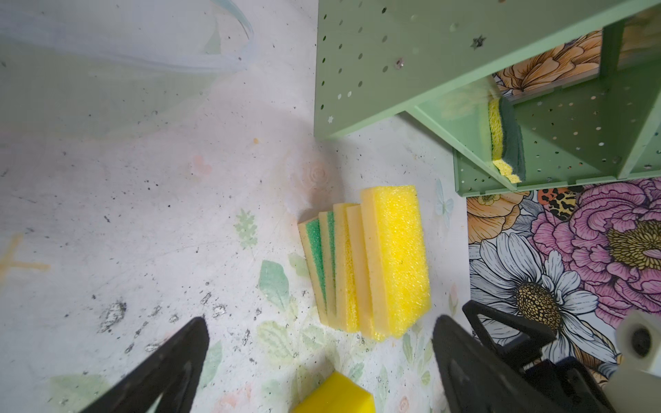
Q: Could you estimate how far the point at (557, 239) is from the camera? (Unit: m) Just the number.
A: 0.579
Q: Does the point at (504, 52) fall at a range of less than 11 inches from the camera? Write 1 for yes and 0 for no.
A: 1
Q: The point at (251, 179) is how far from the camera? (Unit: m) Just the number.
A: 0.232
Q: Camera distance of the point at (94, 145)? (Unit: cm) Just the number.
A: 15.7
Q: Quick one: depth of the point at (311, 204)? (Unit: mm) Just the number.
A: 280
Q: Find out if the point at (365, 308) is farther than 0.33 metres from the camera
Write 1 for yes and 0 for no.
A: 0
